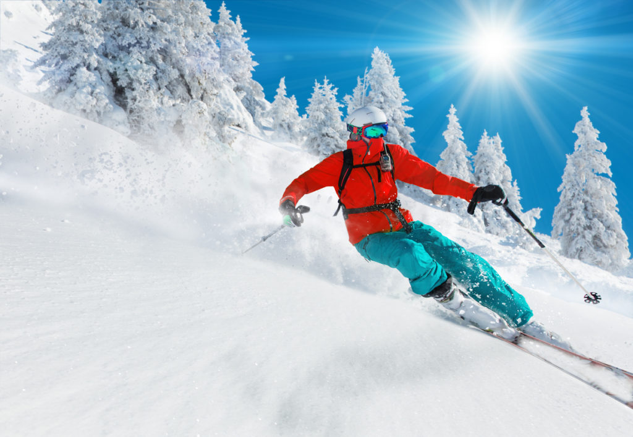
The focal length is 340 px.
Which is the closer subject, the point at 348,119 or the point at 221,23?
the point at 348,119

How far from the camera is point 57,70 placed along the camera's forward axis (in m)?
14.3

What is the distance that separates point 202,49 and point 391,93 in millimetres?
18752

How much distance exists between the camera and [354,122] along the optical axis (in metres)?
4.37

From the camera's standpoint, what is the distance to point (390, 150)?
452 cm

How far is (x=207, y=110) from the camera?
59.0ft

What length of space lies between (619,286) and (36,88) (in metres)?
29.9

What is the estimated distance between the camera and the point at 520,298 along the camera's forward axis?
352 cm

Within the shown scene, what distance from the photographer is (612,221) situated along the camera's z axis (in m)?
25.3

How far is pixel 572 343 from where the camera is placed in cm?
321

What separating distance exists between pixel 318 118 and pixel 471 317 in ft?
86.6

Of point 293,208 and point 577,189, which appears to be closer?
point 293,208

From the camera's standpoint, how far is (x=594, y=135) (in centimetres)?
2580

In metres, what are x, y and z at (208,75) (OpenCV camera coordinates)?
(-5.94, -7.85, 18.72)

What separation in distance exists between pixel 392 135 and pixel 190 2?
58.5 ft

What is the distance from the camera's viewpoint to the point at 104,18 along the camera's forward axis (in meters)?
15.4

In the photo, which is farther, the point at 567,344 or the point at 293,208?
the point at 293,208

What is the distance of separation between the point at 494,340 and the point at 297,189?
8.84ft

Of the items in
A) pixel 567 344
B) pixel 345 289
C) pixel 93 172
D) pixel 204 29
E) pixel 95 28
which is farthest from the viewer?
pixel 204 29

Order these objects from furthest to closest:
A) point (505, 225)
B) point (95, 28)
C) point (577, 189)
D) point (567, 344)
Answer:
point (505, 225), point (577, 189), point (95, 28), point (567, 344)

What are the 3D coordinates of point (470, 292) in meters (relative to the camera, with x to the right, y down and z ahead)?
(1.64, 0.78, 3.63)

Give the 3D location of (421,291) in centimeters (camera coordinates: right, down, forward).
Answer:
(103, 71, 333)

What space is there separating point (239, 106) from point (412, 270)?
36.0 metres
